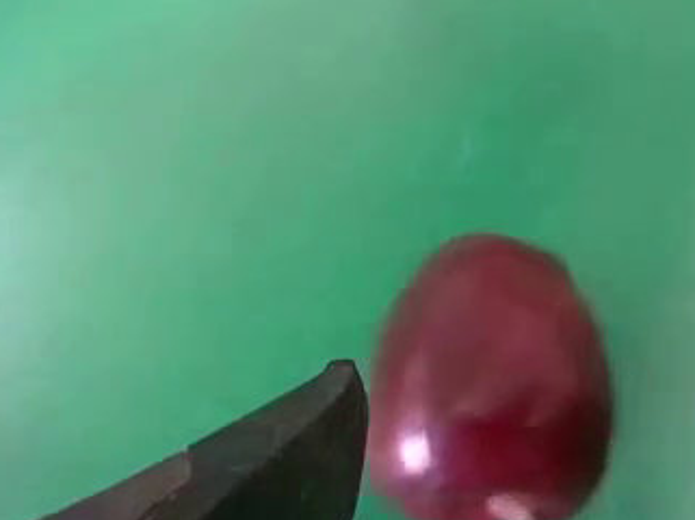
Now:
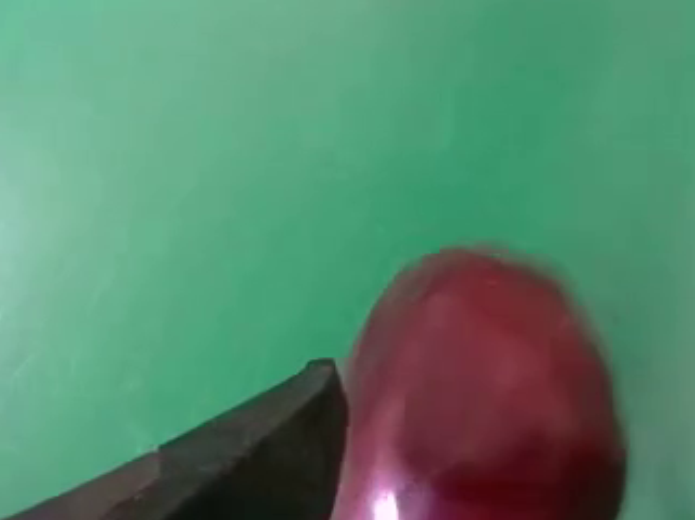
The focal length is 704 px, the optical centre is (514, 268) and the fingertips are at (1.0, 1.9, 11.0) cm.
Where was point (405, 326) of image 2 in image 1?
[429, 298]
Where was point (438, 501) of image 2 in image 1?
[455, 435]
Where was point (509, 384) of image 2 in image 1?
[518, 345]
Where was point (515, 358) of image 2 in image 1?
[522, 324]
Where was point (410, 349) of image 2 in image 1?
[433, 317]
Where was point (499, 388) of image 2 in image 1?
[508, 348]
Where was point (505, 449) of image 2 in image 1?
[514, 397]
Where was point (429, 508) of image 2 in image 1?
[447, 440]
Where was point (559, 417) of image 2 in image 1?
[560, 372]
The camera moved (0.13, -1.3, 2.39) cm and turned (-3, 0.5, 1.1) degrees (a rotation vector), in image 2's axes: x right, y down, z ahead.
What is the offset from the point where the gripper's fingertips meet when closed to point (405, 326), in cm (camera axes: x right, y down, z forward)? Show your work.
In image 1: (429, 298)
Lens distortion: small
Without the rotation = (429, 298) rotated by (3, -0.5, -1.1) degrees = (423, 263)
Shift in y = 263 - 326 = -63 px
Pixels from centre = 263 - 268 = -5 px
Depth = (focal length × move down - pixels from centre × move ahead) / shift = (704 × (-1.3) - (-5) × 2.39) / (-63) = (-915.2 - (-11.95)) / (-63) = -903.25 / (-63) = 14.3 cm
Right of the camera = (x - centre x) × depth / focal length = (405 - 514) × 14.3 / 704 = -2.2 cm
Down from the camera = (y - centre y) × depth / focal length = (326 - 268) × 14.3 / 704 = 1.2 cm
From the fingertips = (right, down, depth) - fingertips = (-2.2, 1.2, 14.3) - (1.0, 1.9, 11.0) = (-3.2, -0.7, 3.3) cm
Between the fingers? no
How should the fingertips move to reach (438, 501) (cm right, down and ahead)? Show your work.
In image 1: (455, 435)
Lens distortion: small
Without the rotation = (455, 435) rotated by (3, -0.5, -1.1) degrees = (452, 398)
Shift in y = 398 - 501 = -103 px
Pixels from centre = 398 - 268 = 130 px
Depth = (focal length × move down - pixels from centre × move ahead) / shift = (704 × (-1.3) - 130 × 2.39) / (-103) = (-915.2 - 310.7) / (-103) = -1225.9 / (-103) = 11.9 cm
Right of the camera = (x - centre x) × depth / focal length = (438 - 514) × 11.9 / 704 = -1.3 cm
Down from the camera = (y - centre y) × depth / focal length = (501 - 268) × 11.9 / 704 = 3.9 cm
From the fingertips = (right, down, depth) - fingertips = (-1.3, 3.9, 11.9) - (1.0, 1.9, 11.0) = (-2.3, 2.0, 0.9) cm
Between the fingers? no
